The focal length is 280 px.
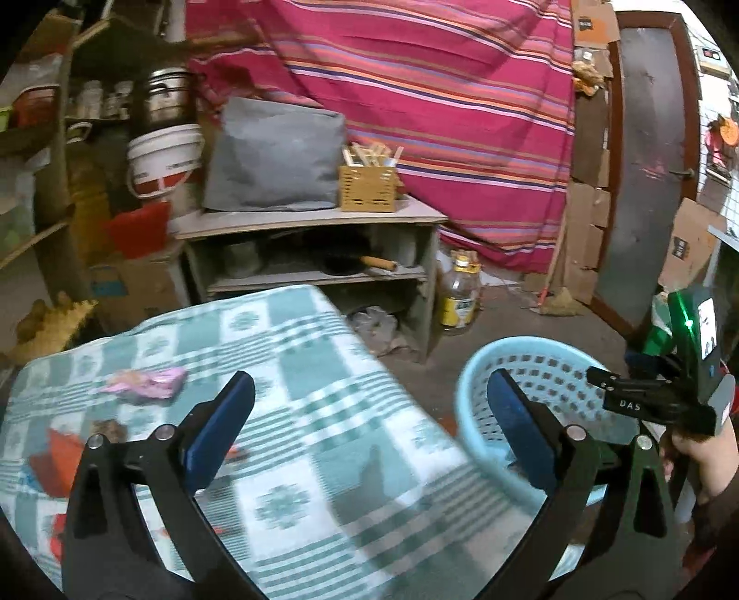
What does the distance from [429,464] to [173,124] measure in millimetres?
1098

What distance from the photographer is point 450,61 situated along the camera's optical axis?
0.865m

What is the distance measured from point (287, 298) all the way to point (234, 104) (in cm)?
69.6

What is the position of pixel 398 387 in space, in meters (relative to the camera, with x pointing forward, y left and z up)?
(0.316, -0.033, -0.108)

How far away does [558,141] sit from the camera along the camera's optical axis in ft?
3.545

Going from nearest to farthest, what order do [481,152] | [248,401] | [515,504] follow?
[248,401] < [515,504] < [481,152]

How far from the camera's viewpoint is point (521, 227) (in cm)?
128.6

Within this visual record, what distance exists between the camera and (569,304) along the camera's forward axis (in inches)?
51.90

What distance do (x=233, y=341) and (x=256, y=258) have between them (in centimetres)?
55.5

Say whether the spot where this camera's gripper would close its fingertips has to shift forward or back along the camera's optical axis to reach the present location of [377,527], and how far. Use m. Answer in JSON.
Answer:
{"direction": "forward", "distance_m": 0.044}

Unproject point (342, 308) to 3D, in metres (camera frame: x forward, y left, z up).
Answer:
(1.065, 0.100, -0.054)

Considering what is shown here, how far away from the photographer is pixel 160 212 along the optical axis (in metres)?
0.644

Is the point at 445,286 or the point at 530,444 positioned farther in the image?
the point at 445,286

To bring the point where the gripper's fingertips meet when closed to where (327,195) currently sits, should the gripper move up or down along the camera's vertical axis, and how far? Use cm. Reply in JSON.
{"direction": "up", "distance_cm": 32.5}

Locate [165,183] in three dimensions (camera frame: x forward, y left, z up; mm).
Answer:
(725, 684, 373)

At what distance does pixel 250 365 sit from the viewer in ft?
1.127

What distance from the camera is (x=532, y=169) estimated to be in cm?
113.7

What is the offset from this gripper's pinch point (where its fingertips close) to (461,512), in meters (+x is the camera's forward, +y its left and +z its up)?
(0.046, -0.077, -0.147)

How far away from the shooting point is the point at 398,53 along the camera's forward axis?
826 millimetres

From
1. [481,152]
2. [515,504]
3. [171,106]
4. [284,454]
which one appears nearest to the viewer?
[515,504]

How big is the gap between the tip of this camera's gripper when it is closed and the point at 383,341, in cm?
95.6

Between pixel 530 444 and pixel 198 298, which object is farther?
pixel 198 298

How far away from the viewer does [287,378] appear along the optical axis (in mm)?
328

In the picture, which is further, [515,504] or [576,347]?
[576,347]

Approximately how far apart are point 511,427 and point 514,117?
139.1cm

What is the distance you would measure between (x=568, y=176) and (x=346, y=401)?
1676 mm

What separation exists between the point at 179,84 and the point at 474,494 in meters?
1.207
